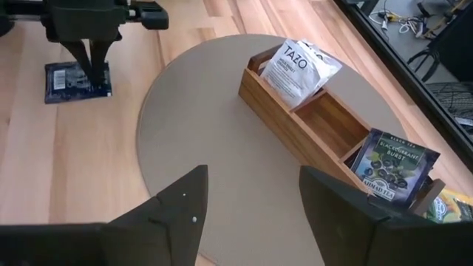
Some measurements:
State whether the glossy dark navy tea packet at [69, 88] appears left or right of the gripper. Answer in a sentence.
From the hand's current position, the glossy dark navy tea packet at [69, 88] is to the left.

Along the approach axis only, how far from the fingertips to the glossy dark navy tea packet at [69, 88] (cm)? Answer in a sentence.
Measured along the approach axis, the fingertips are short of the glossy dark navy tea packet at [69, 88] by 21.1 cm.

